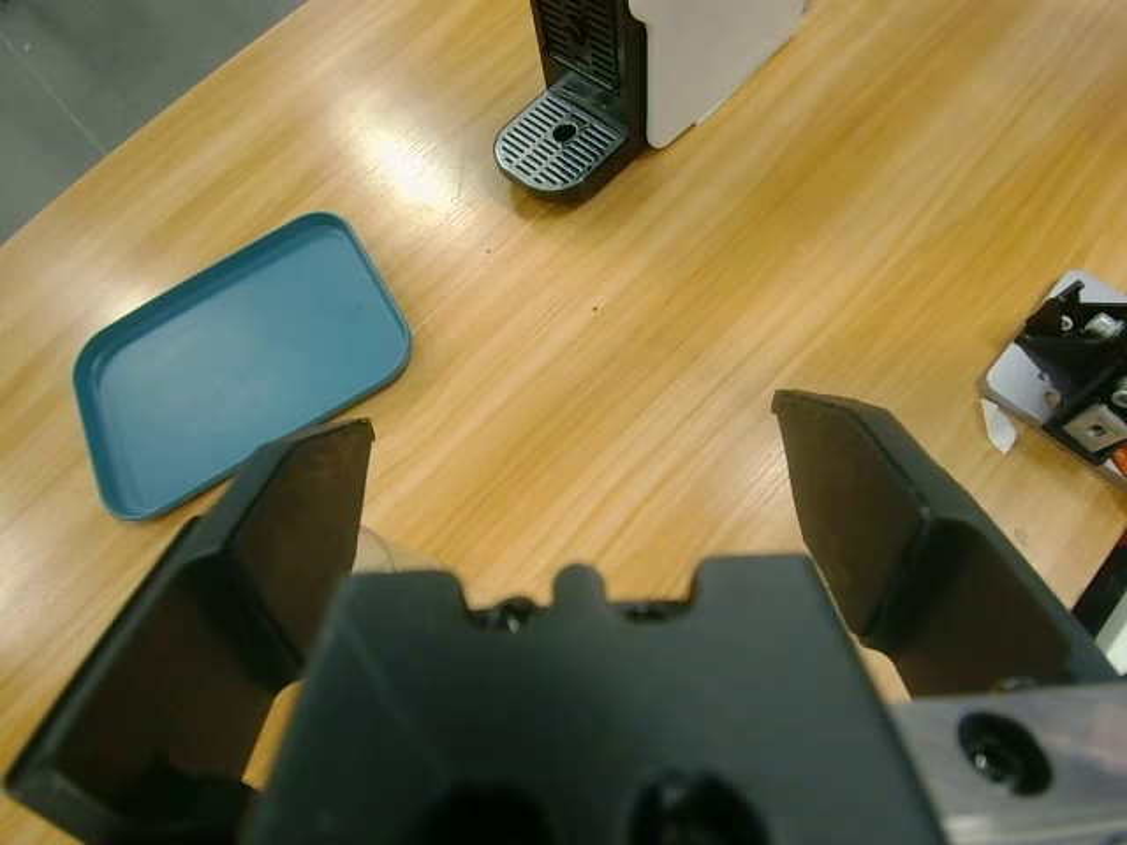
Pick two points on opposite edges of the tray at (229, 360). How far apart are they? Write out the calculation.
Actual size ~ 24.4 cm
Edge pixels: (89, 447), (380, 278)
Size in the image = sqrt((380 - 89)**2 + (447 - 278)**2) = 337 px
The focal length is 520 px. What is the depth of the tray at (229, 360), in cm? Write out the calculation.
Distance from the camera = focal length * actual size / size in the image = 520 * 24.4 / 337 = 37.6 cm
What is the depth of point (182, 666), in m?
0.068
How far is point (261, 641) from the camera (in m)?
0.081
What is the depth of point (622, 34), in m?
0.311
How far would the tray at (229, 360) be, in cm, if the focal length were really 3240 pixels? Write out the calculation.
Distance from the camera = focal length * actual size / size in the image = 3240 * 24.4 / 337 = 234.6 cm
